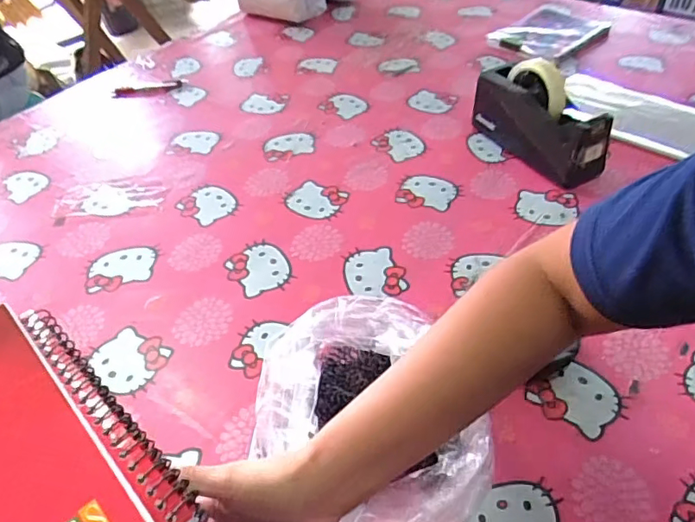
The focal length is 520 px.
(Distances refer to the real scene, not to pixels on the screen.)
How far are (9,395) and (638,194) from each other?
341 millimetres

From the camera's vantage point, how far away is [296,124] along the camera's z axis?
2.829 feet

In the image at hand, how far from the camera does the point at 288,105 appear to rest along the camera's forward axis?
35.94 inches

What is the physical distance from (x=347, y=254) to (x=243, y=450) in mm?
265

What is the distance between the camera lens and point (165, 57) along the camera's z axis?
1.092 meters

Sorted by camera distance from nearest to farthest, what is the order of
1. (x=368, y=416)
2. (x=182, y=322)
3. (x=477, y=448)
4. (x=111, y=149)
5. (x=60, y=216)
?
(x=368, y=416) < (x=477, y=448) < (x=182, y=322) < (x=60, y=216) < (x=111, y=149)

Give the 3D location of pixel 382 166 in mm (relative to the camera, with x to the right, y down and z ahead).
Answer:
(53, -141, 777)

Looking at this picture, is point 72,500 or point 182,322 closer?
point 72,500

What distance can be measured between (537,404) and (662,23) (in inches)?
37.85

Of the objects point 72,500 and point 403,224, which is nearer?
point 72,500

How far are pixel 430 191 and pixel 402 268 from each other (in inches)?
5.99

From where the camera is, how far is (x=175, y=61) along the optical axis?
106.8 cm

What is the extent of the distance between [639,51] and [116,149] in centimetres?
96.7

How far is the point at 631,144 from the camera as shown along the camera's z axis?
2.513 ft

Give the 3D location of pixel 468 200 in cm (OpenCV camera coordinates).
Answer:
(16.6, -8.4, 71.7)

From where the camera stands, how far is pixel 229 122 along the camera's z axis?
2.838ft

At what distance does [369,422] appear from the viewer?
33.7cm

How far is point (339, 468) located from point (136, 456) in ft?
0.542

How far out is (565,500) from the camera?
439 millimetres

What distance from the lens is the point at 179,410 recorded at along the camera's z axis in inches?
19.93

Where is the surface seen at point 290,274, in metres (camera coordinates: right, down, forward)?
(-0.068, 0.016, 0.628)

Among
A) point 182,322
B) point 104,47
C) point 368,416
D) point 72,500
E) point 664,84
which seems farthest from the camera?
point 104,47
